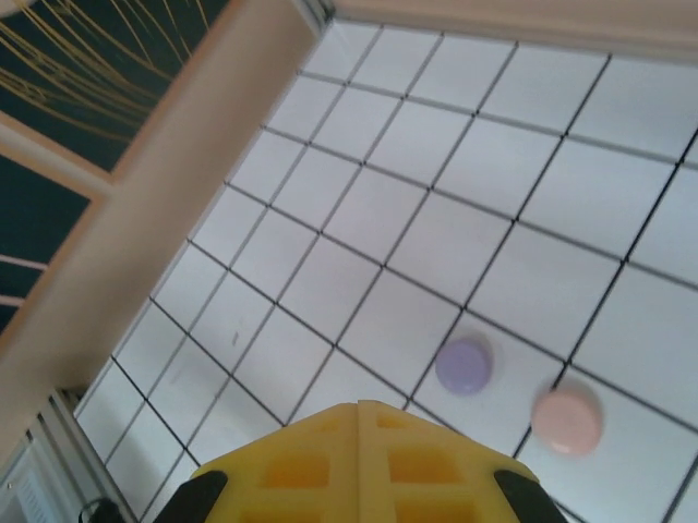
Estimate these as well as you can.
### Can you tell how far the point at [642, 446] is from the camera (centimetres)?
31.7 cm

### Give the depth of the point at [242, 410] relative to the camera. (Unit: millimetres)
487 mm

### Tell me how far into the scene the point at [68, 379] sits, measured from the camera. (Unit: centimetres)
64.8 cm

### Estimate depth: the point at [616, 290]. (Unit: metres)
0.359 m

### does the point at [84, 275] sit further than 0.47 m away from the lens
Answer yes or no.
Yes

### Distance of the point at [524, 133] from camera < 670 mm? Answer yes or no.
Yes

